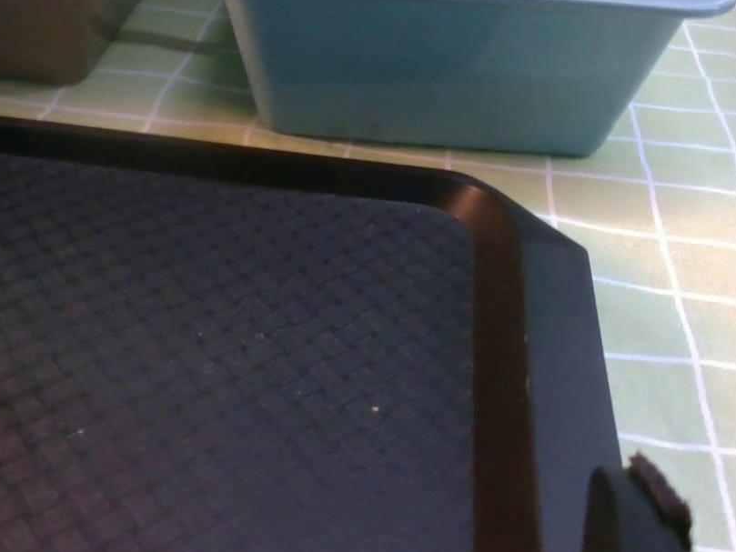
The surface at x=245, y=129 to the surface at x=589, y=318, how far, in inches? It comes to 7.2 in.
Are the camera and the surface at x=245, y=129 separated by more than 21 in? no
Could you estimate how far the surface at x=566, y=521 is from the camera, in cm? The surface at x=566, y=521 sits about 20.6 cm away.
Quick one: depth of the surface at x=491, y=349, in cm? Around 27.1 cm.
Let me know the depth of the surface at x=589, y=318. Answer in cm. I'd say 26.6 cm.
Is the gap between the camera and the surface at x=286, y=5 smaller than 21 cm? no
